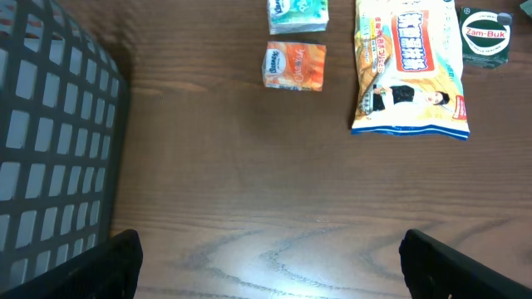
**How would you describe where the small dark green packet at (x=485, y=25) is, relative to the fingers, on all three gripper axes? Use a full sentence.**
The fingertips will meet the small dark green packet at (x=485, y=25) after a gripper-frame move of 0.261 m to the right, 0.065 m up and 0.285 m forward.

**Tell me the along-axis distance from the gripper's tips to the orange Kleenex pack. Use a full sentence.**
The forward offset of the orange Kleenex pack from the gripper's fingertips along the tool axis is 0.269 m.

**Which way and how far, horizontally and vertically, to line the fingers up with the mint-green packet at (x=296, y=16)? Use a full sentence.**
Aligning the claw with the mint-green packet at (x=296, y=16) in the gripper frame takes 0.034 m to the right and 0.074 m up.

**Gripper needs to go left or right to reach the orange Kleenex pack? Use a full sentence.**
Relative to my fingers, the orange Kleenex pack is on my right.

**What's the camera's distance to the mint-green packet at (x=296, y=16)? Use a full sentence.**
The mint-green packet at (x=296, y=16) is at a depth of 0.329 m.

